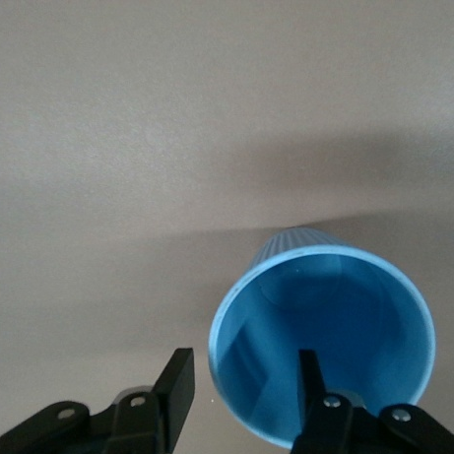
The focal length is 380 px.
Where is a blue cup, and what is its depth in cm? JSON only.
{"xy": [316, 292], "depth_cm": 23.9}
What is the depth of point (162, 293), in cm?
24.1
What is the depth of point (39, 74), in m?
0.212
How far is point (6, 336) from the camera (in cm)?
24.6
